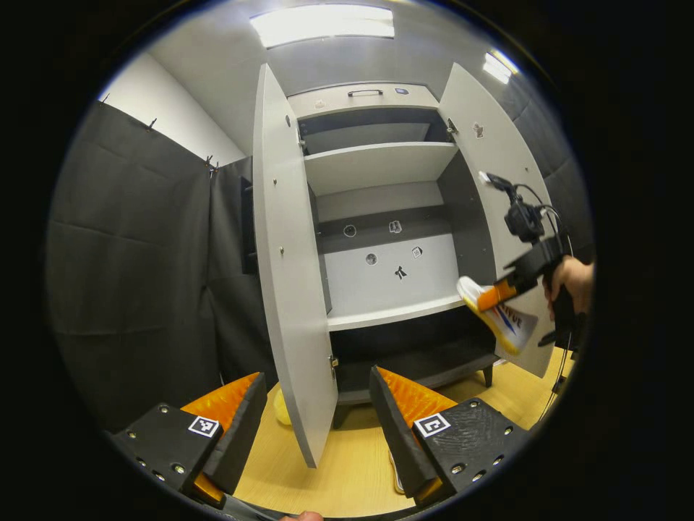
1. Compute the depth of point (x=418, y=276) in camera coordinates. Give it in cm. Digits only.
73.4
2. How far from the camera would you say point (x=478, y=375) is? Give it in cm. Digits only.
49.0
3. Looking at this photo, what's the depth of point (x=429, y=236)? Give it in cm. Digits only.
75.1
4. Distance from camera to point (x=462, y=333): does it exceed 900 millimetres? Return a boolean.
false
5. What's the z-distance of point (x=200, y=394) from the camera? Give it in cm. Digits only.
78.6
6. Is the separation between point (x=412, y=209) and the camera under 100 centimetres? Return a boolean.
true
